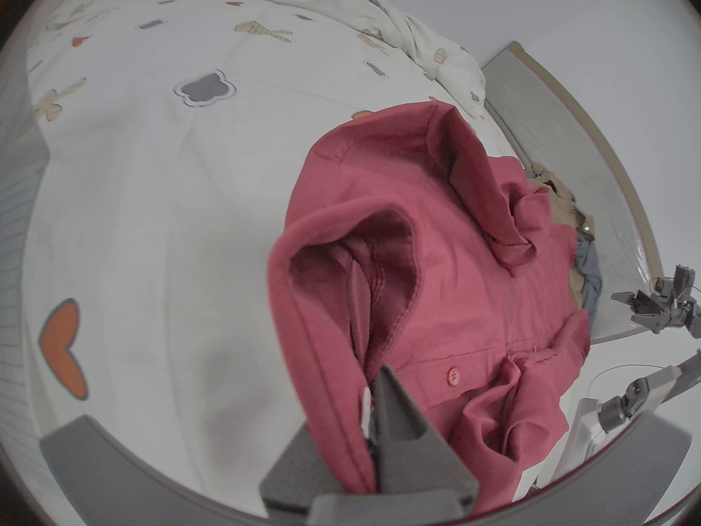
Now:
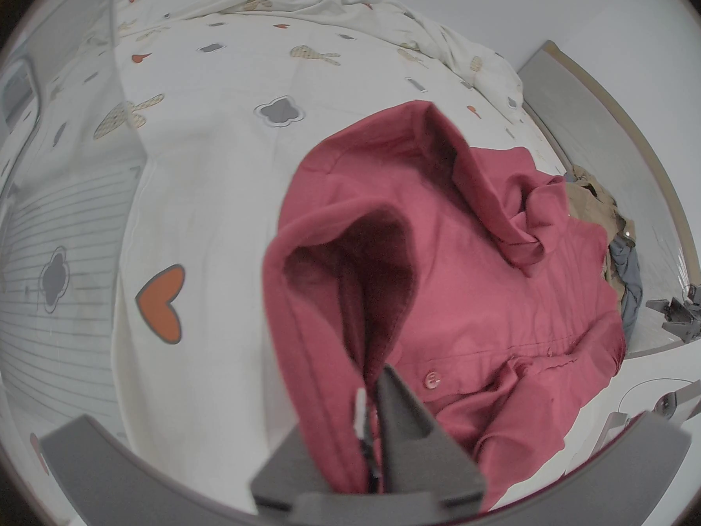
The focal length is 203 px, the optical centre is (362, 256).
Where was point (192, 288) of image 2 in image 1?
moved
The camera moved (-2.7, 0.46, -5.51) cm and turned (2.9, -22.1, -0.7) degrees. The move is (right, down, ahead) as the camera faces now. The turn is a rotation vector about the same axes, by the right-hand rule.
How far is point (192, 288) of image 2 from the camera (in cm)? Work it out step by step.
Match in image 1: it moved, so can't triangulate
Estimated depth ≈ 8.9 cm
